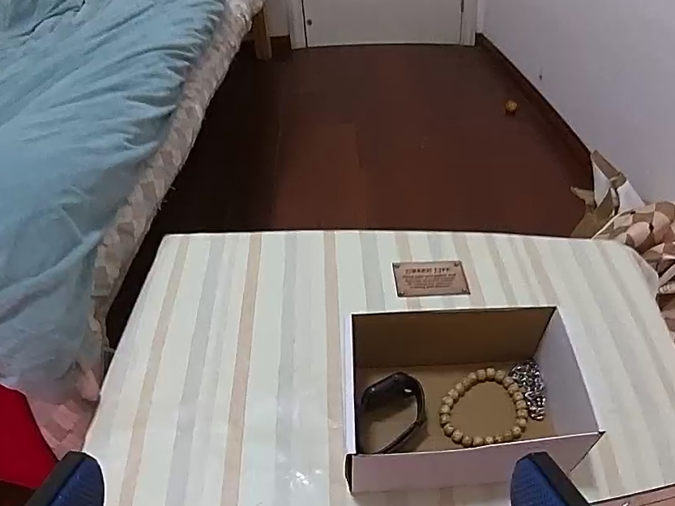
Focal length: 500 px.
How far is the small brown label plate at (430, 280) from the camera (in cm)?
52.8
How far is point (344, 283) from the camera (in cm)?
50.3
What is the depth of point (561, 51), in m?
1.368
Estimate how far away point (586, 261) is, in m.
0.500
